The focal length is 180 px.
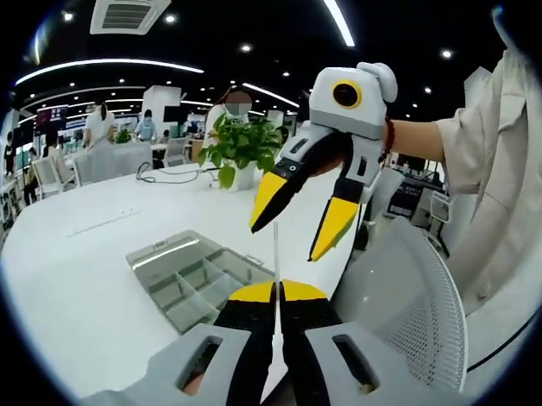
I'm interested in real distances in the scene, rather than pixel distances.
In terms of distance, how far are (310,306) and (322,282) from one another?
0.265 metres

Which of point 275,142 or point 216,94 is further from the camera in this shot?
point 216,94

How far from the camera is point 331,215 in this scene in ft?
0.395

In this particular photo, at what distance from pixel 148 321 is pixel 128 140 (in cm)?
345.7

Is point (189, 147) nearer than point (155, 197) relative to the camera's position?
No

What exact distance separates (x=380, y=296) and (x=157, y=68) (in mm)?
5731

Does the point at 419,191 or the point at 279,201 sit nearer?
the point at 279,201

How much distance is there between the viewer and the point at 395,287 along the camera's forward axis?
0.566 ft

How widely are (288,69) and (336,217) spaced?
522.2 centimetres

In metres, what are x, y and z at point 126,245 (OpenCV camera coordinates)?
(-0.336, 0.099, 0.315)

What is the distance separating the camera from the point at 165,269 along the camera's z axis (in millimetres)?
252

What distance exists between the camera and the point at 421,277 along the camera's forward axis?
0.464 feet

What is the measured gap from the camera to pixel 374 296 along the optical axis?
0.199 m

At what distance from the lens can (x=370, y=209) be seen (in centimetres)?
120.8

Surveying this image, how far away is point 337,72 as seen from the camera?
4.78 inches

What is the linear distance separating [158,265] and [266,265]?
0.205 m

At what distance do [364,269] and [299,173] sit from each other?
23.2 centimetres

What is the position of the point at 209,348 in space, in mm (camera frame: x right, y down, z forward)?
(-23, 54, 48)

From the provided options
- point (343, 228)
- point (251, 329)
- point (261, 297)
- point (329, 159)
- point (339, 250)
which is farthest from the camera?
point (339, 250)

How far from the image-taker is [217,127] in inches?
28.37

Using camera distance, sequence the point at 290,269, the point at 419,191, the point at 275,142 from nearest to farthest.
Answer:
the point at 290,269, the point at 275,142, the point at 419,191

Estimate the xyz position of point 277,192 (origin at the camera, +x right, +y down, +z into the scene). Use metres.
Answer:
(0.005, -0.008, 0.141)

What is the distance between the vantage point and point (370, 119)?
0.134m
